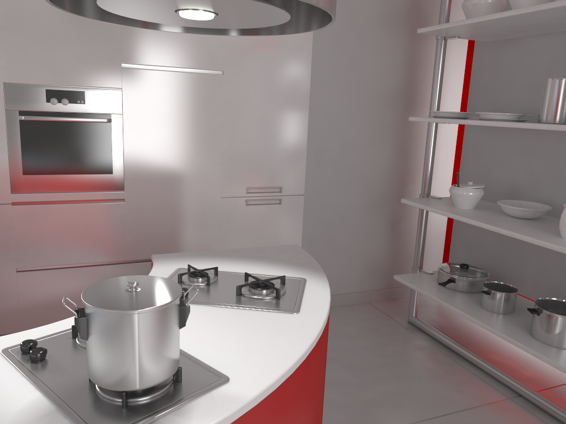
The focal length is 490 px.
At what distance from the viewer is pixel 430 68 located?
11.9 ft

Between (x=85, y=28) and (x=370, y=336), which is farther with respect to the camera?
(x=370, y=336)

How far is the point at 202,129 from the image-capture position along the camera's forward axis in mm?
3047

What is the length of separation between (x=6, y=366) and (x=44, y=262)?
77.5 inches

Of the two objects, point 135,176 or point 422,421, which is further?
point 135,176

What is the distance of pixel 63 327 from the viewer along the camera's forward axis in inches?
48.8

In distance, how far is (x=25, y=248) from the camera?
2.79m

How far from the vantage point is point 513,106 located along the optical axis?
2984 mm

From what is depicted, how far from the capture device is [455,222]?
3476 millimetres

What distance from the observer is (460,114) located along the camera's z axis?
2791 millimetres

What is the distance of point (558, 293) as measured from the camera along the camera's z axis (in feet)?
9.04

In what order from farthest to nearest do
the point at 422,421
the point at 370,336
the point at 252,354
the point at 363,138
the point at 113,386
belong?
the point at 363,138 > the point at 370,336 > the point at 422,421 > the point at 252,354 > the point at 113,386

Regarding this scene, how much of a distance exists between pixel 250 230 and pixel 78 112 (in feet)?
4.20

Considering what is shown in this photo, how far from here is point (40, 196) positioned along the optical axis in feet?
9.08

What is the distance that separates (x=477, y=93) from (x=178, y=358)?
2910mm

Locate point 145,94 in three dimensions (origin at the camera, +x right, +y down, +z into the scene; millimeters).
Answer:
(-806, -689, 2875)

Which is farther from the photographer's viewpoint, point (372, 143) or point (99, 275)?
point (372, 143)

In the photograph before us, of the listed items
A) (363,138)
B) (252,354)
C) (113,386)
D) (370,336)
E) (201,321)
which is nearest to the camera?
(113,386)

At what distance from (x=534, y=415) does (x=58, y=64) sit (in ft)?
10.1

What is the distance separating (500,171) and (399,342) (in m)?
1.26

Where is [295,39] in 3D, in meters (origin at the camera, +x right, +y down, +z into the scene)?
(0.08, -1.11, 3.16)

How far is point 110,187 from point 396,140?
6.69ft

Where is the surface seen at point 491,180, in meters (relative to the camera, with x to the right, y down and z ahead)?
(1.35, -0.20, 3.16)
